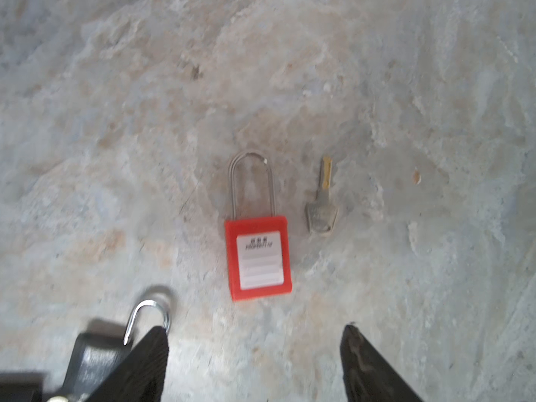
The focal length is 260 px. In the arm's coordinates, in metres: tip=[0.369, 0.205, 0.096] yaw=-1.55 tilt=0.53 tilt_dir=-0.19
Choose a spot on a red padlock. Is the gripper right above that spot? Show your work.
Red padlock: pixel (258, 258)
Where the gripper would land: (232, 288)
Gap right in the image ≈ 0.015 m
Gap up in the image ≈ 0.017 m
Image right, in the arm's axes = (cos(yaw), sin(yaw)) = (cos(-1.55), sin(-1.55)) = (0.021, -1.000)
Image up, in the arm's axes = (-sin(yaw), cos(yaw)) = (1.000, 0.021)
Move = gap right × image right + gap up × image up = 0.015 × (0.021, -1.000) + 0.017 × (1.000, 0.021) = (0.017, -0.015) m
Goal = tip + move = (0.369, 0.205) + (0.017, -0.015) = (0.386, 0.190) m
Length of the move = √(0.017² + (-0.015)²) = 0.023 m
Lined up (within 0.02 m)? 0.023 ≥ 0.02, so no
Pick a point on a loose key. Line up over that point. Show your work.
Loose key: pixel (322, 206)
Where the gripper would land: (232, 288)
Gap right in the image ≈ 0.065 m
Gap up in the image ≈ 0.046 m
Image right, in the arm's axes = (cos(yaw), sin(yaw)) = (cos(-1.55), sin(-1.55)) = (0.021, -1.000)
Image up, in the arm's axes = (-sin(yaw), cos(yaw)) = (1.000, 0.021)
Move = gap right × image right + gap up × image up = 0.065 × (0.021, -1.000) + 0.046 × (1.000, 0.021) = (0.047, -0.064) m
Goal = tip + move = (0.369, 0.205) + (0.047, -0.064) = (0.416, 0.141) m
Length of the move = √(0.047² + (-0.064)²) = 0.079 m
Lined up to begin with (within 0.02 m)? 0.079 ≥ 0.02, so no
